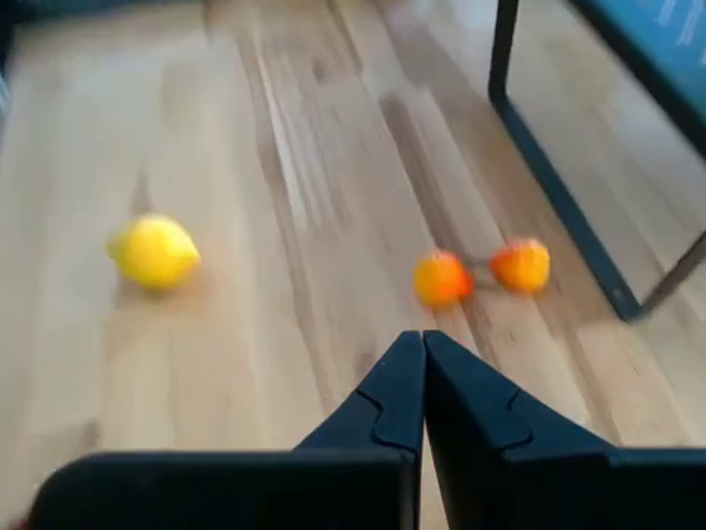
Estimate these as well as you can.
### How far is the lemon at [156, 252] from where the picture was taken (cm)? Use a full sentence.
From the viewpoint of this photo, the lemon at [156, 252] is 29.5 cm away.

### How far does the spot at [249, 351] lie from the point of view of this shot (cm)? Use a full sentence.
In this image, the depth of the spot at [249, 351] is roughly 29.3 cm.

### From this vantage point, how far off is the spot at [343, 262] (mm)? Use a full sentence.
Seen from the camera, the spot at [343, 262] lies at a depth of 317 mm.

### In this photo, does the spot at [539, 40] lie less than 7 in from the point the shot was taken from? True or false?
False.

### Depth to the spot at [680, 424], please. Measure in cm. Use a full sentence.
The camera sees the spot at [680, 424] at a depth of 24.1 cm.

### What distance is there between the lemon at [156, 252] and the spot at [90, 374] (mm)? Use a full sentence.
The distance from the lemon at [156, 252] to the spot at [90, 374] is 84 mm.

